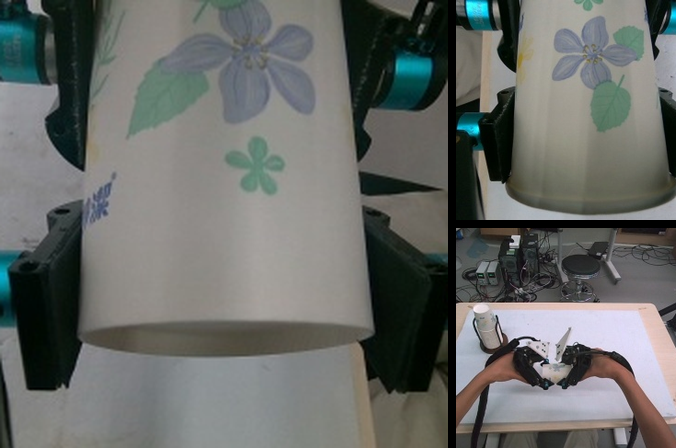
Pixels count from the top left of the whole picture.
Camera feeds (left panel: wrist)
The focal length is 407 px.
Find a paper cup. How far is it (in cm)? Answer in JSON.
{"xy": [230, 232], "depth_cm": 5.4}
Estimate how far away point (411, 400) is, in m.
0.371
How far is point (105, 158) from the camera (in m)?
0.063
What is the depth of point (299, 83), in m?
0.060
